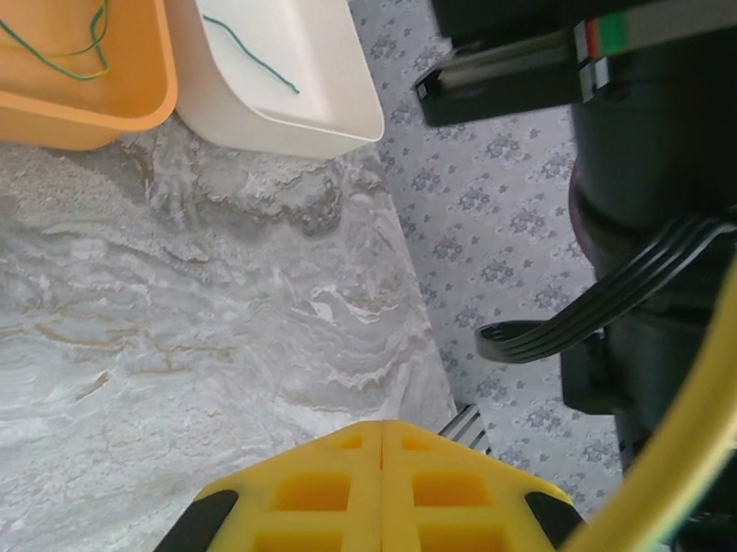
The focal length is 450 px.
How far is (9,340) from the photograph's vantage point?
25.5cm

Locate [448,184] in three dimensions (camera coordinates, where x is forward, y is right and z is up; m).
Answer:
(0.706, 0.116, 0.144)

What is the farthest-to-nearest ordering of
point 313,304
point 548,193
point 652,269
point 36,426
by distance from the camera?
point 548,193
point 313,304
point 36,426
point 652,269

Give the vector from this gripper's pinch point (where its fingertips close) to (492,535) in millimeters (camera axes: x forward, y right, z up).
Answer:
(-35, 14, 2)

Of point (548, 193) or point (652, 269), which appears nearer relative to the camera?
point (652, 269)

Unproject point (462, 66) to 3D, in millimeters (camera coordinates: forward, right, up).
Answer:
(88, 17, 41)

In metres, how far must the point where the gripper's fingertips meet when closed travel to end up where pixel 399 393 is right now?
0.477

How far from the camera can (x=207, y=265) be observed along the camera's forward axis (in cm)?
37.9

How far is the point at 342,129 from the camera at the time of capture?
57.2cm

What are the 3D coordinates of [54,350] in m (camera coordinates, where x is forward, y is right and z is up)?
(0.271, -0.194, -0.045)

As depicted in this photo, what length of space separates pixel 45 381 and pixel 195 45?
0.257 m

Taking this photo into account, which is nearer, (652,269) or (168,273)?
(652,269)

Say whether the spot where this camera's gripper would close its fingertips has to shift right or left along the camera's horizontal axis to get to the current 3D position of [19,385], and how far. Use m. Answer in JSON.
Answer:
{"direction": "left", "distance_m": 0.202}

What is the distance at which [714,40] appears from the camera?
0.223 ft

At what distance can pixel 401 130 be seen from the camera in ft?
2.421

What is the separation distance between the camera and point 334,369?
1.550ft

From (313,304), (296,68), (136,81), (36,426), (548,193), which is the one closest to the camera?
(36,426)

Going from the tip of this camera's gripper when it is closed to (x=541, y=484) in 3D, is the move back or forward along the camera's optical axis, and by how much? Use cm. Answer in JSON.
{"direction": "back", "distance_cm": 2.8}

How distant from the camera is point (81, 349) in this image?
0.283m

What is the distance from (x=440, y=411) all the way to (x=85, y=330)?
464mm

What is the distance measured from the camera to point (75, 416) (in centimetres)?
27.1

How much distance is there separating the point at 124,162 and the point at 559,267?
54.3 centimetres

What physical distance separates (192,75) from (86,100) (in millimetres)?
78

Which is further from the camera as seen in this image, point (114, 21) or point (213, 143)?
point (213, 143)

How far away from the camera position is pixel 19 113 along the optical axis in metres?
0.233

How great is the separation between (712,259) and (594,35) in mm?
58

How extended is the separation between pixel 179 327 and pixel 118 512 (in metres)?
0.127
